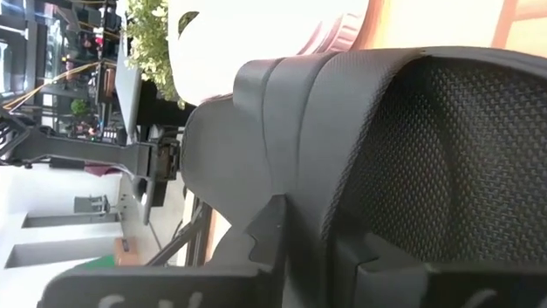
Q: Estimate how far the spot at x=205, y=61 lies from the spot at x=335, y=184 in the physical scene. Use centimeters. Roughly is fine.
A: 17 cm
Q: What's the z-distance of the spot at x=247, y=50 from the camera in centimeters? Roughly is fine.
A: Approximately 18 cm.
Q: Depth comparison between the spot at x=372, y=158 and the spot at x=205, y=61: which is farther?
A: My answer is the spot at x=205, y=61.
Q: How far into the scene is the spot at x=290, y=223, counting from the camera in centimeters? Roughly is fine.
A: That's 10 cm.
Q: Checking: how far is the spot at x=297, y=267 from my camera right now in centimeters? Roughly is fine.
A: The camera is 9 cm from the spot at x=297, y=267.
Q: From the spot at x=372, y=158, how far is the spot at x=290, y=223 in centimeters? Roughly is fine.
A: Looks like 4 cm.
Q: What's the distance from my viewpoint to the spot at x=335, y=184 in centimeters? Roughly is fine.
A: That's 8 cm.
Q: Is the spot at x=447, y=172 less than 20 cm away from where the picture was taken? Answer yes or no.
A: yes
